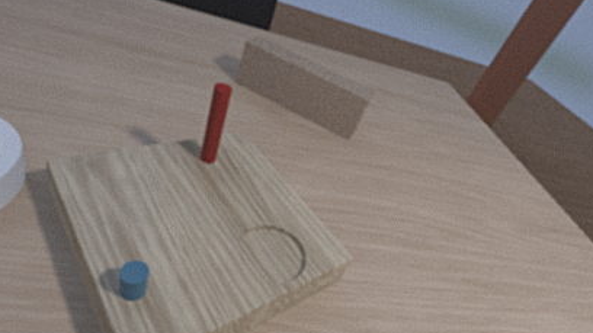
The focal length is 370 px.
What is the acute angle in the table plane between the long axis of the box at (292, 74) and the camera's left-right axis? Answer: 24°
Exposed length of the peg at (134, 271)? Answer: 16 mm
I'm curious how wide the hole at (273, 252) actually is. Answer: 46 mm
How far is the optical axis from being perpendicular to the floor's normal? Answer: 35°
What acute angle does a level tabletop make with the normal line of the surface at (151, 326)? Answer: 90°
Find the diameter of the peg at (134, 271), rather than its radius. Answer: 14 mm
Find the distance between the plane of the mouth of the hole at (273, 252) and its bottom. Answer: 4 mm
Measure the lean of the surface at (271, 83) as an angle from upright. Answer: 0°
